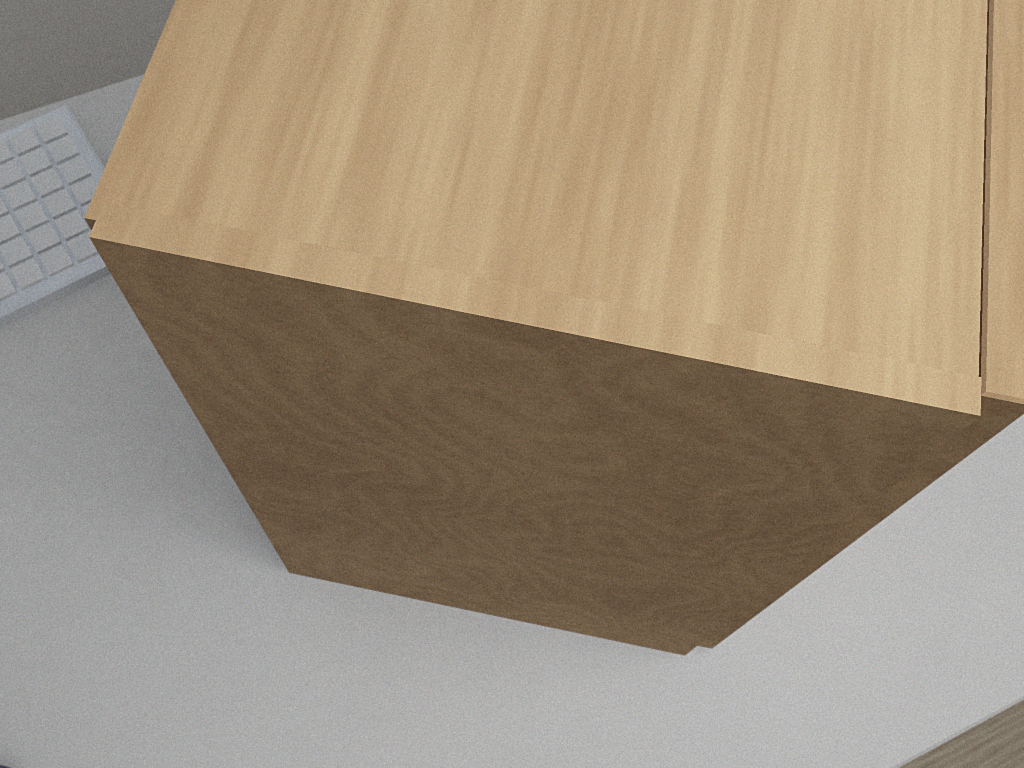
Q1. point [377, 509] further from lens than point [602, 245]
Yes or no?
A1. Yes

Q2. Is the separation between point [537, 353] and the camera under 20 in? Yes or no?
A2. Yes

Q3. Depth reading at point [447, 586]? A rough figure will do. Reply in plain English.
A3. Measured from the camera, point [447, 586] is 23 in away.

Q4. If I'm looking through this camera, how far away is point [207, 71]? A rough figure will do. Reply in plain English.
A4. From the lens, point [207, 71] is about 12 in away.

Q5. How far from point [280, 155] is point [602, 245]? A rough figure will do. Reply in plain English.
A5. The distance of point [602, 245] from point [280, 155] is about 4 in.

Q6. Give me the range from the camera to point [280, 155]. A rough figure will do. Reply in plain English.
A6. In camera coordinates, point [280, 155] has a depth of 12 in.

